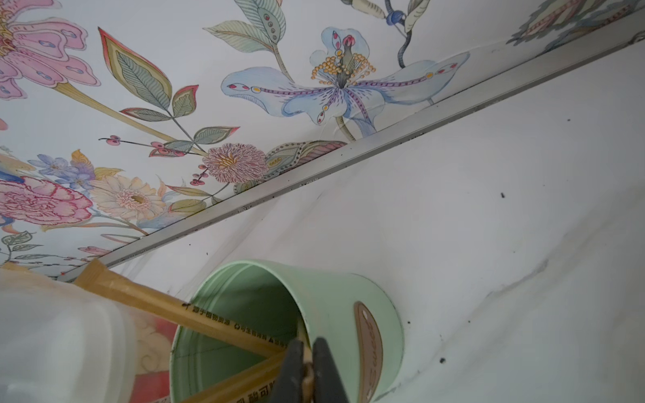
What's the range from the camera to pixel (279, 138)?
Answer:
About 339 millimetres.
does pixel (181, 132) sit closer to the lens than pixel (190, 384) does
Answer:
Nope.
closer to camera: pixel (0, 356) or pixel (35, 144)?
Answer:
Pixel (0, 356).
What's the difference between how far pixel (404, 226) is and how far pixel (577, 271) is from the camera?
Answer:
About 66 millimetres.
